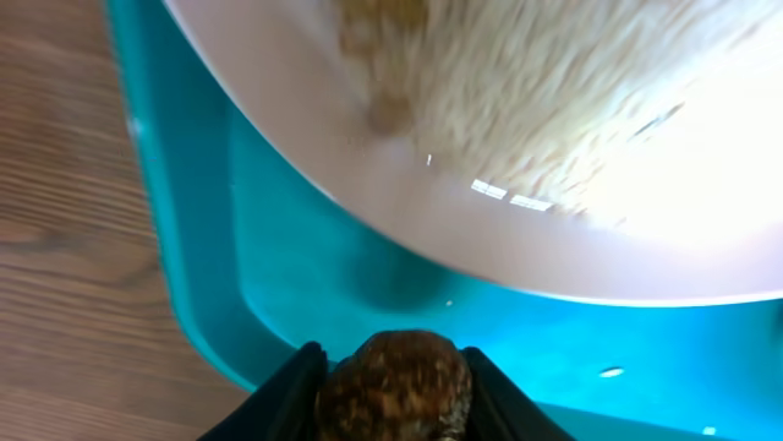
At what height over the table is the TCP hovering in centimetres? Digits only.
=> 3.2
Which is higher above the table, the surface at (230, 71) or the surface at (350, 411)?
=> surface at (350, 411)
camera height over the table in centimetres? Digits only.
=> 9.1
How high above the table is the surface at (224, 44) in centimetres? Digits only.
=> 1.9
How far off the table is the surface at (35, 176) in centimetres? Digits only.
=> 0.0
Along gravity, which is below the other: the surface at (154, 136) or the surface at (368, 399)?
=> surface at (154, 136)
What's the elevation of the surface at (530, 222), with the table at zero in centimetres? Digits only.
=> 0.0
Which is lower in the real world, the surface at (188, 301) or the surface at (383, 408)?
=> surface at (188, 301)
